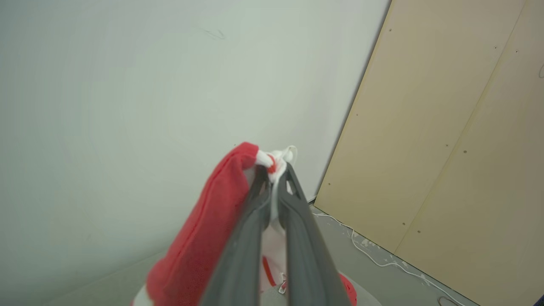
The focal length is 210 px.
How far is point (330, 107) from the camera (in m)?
1.173
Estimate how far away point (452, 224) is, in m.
1.036
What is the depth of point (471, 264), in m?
0.996
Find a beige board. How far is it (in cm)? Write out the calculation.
Pixel: (443, 38)
Edges: (363, 80), (463, 128)
Size in pixels = √((463 − 363)² + (128 − 80)²) = 111 px
True size ≈ 54.9 cm
Distance = focal length × true size ÷ size in pixels = 210 × 54.9 ÷ 111 = 103.9 cm
